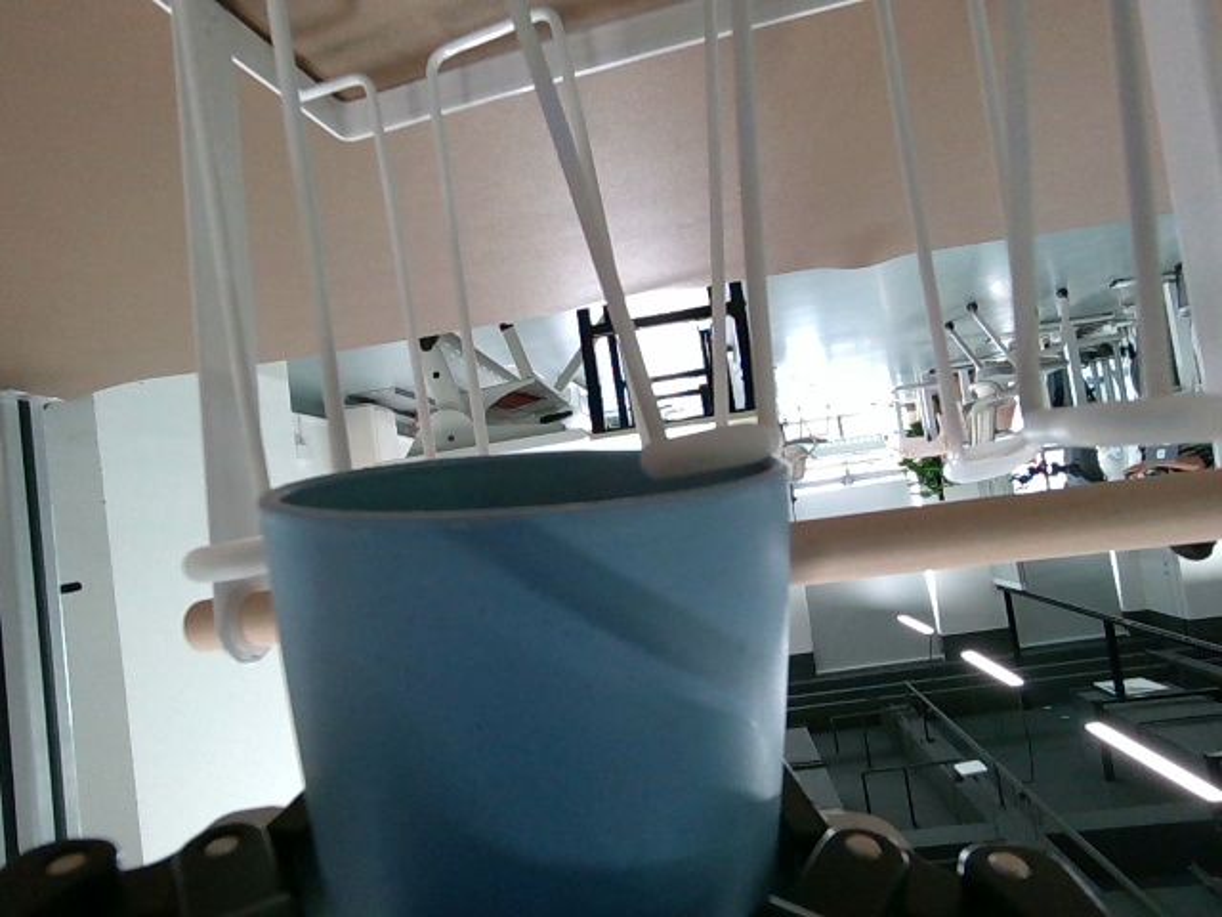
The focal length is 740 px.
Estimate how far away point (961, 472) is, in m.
0.175
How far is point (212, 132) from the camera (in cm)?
16.6
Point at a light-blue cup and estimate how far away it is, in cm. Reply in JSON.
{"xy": [537, 660], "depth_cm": 8.1}
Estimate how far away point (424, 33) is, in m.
0.222
